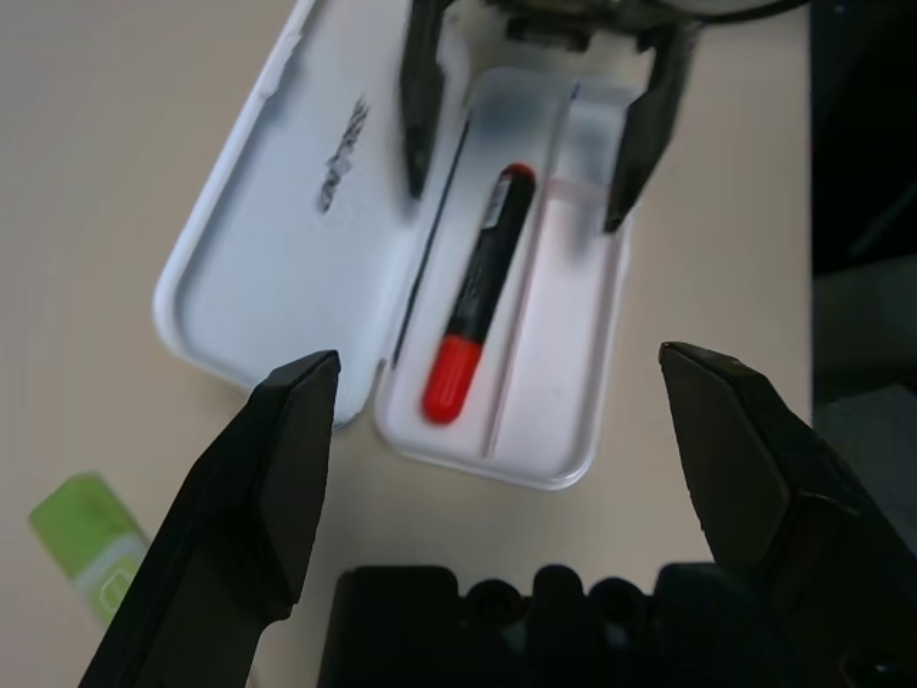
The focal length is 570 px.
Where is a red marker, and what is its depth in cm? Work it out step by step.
Position in the image: (489, 265)
Opposite edges: (461, 287), (498, 300)
Size in the image = √((498 - 461)² + (300 - 287)²) = 39 px
Real size ≈ 1.6 cm
Depth = focal length × real size / size in the image = 570 × 1.6 / 39 = 23.4 cm
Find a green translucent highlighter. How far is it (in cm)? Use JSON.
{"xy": [83, 526], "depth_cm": 21.4}
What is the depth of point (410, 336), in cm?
24.0
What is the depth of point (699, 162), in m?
0.281
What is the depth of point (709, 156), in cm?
28.3
